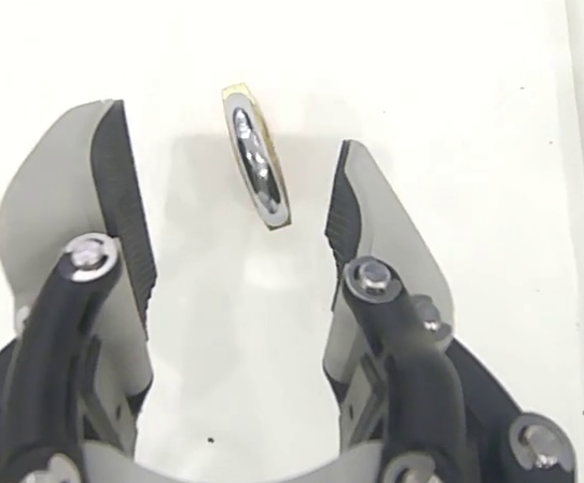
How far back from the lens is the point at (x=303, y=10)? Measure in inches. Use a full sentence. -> Measured from the camera, the point at (x=303, y=10) is 6.7 in away.
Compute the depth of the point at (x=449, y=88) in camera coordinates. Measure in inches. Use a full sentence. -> The z-distance from the camera to the point at (x=449, y=88) is 7.0 in.
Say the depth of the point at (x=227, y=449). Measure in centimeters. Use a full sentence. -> The estimated depth of the point at (x=227, y=449) from the camera is 20.1 cm.
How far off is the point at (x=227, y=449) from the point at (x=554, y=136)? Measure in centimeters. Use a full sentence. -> The distance separating the point at (x=554, y=136) and the point at (x=227, y=449) is roughly 16.2 cm.
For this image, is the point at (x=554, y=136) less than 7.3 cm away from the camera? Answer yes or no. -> no
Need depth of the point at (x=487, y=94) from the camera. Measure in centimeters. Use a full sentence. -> The distance between the lens and the point at (x=487, y=94) is 17.9 cm.
